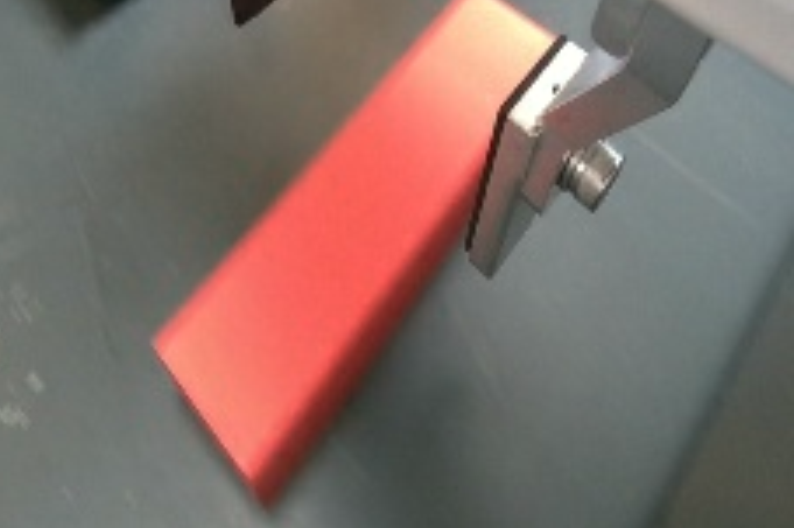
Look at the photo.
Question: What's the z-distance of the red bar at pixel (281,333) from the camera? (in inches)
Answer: Around 5.8 inches

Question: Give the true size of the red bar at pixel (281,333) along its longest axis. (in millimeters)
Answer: Around 149 millimeters

